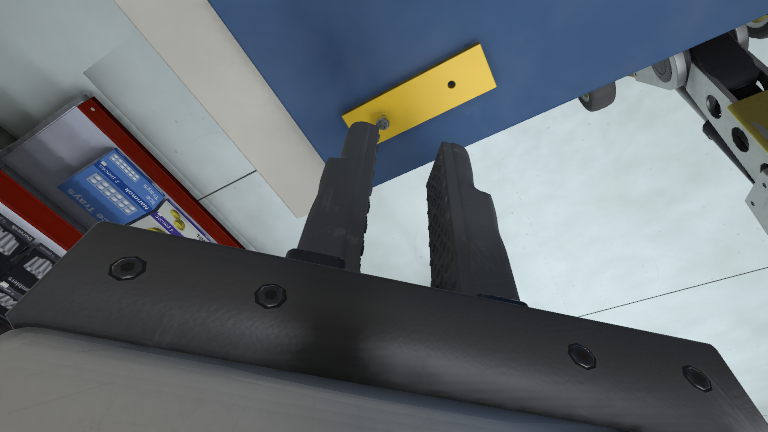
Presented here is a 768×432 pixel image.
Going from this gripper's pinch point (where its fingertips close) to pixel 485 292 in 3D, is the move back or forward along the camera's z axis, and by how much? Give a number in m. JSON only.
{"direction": "back", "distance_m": 0.063}

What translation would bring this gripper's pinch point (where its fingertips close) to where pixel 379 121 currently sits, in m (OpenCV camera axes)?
(-0.011, -0.040, 0.113)

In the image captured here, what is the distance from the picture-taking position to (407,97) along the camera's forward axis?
10.35 inches

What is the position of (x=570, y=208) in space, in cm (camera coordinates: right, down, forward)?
(63.5, -2.6, 135.8)

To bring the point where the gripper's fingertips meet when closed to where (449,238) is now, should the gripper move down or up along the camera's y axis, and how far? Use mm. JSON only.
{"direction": "down", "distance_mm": 29}

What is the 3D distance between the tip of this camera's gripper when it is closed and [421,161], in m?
0.15

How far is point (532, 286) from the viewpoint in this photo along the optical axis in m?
1.60

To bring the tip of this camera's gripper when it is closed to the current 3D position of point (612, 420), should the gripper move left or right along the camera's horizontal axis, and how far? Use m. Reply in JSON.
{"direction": "right", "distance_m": 0.025}

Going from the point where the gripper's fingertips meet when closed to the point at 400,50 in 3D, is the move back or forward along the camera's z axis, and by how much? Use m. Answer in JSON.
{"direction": "forward", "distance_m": 0.100}

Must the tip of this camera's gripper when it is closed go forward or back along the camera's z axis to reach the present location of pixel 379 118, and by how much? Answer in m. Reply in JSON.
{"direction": "forward", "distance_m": 0.113}

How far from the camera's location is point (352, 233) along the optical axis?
3.74 inches

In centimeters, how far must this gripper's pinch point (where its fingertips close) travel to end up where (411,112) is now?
12.8

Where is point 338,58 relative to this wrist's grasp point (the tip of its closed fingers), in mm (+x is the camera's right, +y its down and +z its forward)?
(-37, -78, 105)

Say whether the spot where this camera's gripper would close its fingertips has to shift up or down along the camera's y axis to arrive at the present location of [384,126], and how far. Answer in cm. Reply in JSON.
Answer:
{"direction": "up", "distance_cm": 3.8}

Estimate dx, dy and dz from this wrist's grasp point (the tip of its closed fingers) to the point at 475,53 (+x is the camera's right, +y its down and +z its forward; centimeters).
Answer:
(4.8, -7.7, 9.3)

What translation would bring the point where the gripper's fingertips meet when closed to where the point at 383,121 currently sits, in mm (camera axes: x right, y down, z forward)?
(-8, -40, 114)

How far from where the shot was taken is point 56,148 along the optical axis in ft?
3.84
